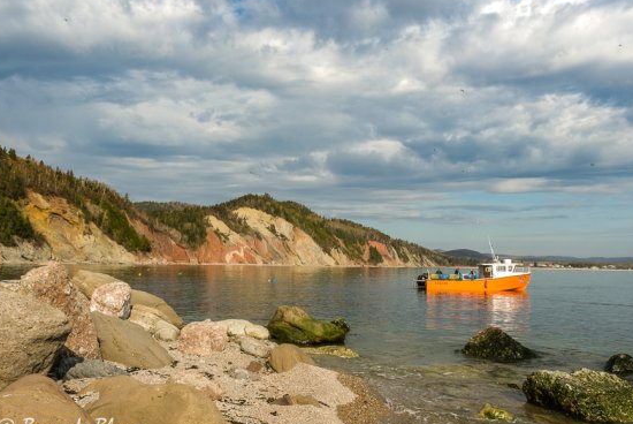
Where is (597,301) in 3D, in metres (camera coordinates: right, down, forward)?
(33.49, 10.64, 59.47)

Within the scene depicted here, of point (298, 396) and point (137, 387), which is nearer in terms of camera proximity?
point (137, 387)

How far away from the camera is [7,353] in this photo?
991 cm

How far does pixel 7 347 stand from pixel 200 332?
10.7m

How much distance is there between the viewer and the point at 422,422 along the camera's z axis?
1409cm

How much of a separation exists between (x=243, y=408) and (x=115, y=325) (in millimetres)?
5672

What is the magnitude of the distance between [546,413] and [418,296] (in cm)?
4450

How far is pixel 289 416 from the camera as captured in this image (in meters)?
12.4

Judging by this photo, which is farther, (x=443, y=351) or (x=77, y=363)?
(x=443, y=351)

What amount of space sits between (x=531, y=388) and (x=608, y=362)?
8.32 metres

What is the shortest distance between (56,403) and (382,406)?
9796mm

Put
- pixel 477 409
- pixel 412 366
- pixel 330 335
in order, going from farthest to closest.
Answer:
pixel 330 335 > pixel 412 366 > pixel 477 409

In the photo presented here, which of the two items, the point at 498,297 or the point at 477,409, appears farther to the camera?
the point at 498,297

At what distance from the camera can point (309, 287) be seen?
64014 mm

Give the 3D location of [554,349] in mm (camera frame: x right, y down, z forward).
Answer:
(12666, 7343, 26689)

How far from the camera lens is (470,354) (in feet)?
79.2

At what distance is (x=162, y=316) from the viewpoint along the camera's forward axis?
2405 centimetres

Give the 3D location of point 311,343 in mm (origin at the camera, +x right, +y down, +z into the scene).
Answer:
(-252, 6775, 26225)

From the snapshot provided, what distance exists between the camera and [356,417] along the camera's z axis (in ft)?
44.6

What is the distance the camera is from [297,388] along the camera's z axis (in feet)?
52.0

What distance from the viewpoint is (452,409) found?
15.3 meters

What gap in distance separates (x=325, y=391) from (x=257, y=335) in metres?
9.26

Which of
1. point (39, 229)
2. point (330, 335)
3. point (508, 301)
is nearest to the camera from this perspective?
point (330, 335)
